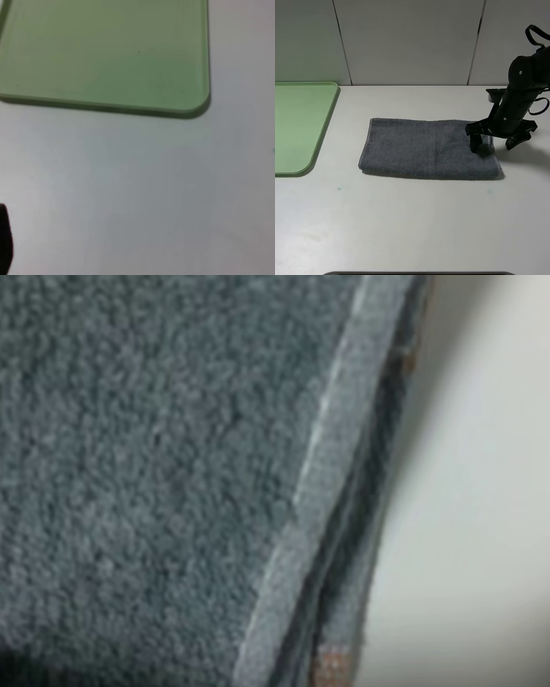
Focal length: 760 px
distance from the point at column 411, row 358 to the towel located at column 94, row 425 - 4.2 centimetres
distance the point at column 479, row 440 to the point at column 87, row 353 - 5.2 centimetres
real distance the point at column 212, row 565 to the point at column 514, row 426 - 4.4 centimetres
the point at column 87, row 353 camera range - 9.6 centimetres
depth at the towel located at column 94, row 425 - 9.8 centimetres
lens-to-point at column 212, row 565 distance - 10.3 centimetres
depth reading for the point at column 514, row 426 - 10.1 centimetres
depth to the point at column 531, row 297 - 9.5 centimetres
